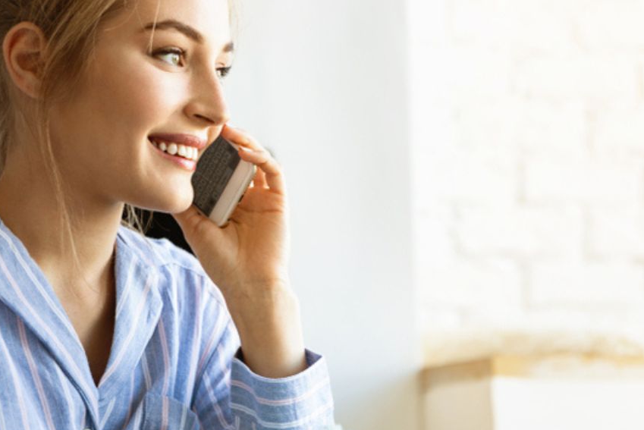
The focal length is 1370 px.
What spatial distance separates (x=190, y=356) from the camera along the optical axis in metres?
1.39

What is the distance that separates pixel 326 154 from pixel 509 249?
60 cm

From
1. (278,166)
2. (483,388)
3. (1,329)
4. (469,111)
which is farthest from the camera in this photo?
(469,111)

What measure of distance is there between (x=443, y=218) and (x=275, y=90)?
1.94ft

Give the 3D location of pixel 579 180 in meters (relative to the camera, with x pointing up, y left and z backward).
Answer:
(0.07, -0.54, -2.94)

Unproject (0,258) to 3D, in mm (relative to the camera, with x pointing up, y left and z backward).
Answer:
(-41, 299, -1255)

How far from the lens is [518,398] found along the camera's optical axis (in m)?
2.20

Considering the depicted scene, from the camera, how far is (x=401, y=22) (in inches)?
98.7

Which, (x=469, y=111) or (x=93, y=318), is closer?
(x=93, y=318)

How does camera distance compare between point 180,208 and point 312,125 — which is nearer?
point 180,208

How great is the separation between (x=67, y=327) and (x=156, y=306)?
138 millimetres

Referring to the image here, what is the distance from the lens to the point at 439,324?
110 inches

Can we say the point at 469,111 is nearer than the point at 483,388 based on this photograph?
No

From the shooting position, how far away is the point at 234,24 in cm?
158

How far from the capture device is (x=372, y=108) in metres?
2.48

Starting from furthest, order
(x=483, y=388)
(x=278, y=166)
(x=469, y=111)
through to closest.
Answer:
1. (x=469, y=111)
2. (x=483, y=388)
3. (x=278, y=166)

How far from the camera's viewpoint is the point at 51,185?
4.38 ft

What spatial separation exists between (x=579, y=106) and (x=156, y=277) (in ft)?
5.66

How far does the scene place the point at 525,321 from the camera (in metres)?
2.84

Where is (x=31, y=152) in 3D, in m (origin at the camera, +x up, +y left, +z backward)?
(0.06, 0.29, -1.35)

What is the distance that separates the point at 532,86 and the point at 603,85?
16 cm

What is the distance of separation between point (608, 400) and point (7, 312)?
1.25 meters

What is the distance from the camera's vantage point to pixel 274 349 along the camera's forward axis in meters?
1.35
